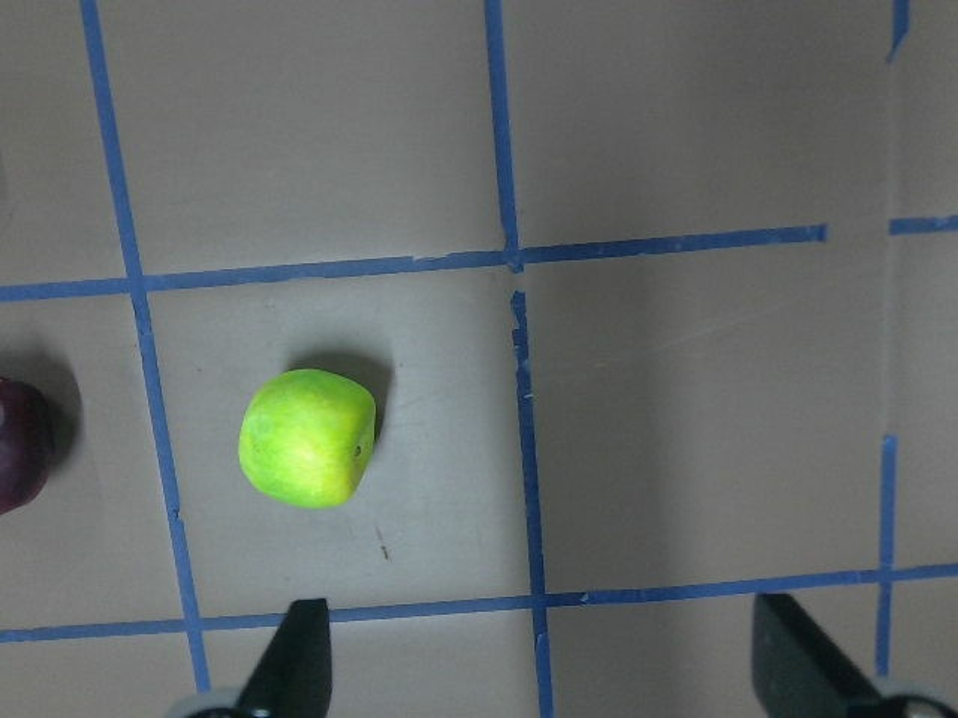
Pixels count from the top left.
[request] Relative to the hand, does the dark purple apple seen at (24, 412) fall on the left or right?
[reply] left
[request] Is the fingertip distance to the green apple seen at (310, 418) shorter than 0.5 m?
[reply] yes
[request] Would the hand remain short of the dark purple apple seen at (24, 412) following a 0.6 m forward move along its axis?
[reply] no
